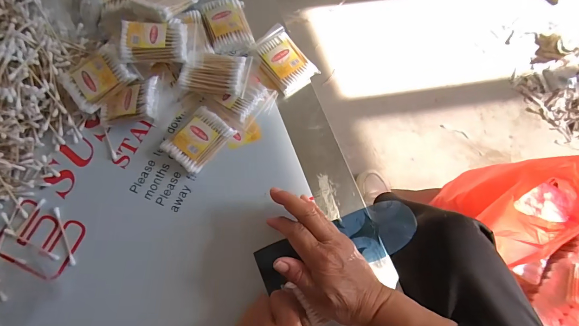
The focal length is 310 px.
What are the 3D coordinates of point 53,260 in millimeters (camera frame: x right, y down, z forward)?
(-270, 112, 349)

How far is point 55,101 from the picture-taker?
0.37 m

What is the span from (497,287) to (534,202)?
0.41m

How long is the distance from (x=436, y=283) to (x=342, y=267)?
12.3 centimetres

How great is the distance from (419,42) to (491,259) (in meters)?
0.82

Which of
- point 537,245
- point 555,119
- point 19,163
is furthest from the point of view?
point 555,119

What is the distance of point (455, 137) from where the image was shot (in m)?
0.89

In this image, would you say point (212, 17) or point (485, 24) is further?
point (485, 24)

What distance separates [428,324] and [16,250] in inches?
17.57

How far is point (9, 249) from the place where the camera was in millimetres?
351

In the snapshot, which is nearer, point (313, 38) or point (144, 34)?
point (144, 34)

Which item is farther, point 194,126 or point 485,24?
point 485,24

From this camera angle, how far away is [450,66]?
0.94 metres

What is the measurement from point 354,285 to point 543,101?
97.3cm

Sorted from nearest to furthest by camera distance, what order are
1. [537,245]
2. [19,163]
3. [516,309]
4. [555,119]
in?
[516,309]
[19,163]
[537,245]
[555,119]

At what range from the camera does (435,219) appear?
0.36 meters

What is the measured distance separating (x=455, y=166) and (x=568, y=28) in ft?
1.98

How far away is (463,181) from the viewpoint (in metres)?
0.71

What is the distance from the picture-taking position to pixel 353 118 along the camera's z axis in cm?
89.9

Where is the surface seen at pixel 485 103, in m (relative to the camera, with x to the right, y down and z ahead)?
(0.584, -0.177, 0.908)

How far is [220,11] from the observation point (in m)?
0.42

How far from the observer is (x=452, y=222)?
0.35 metres

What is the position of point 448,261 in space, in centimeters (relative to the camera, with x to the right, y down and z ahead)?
(17.5, 10.8, 33.5)
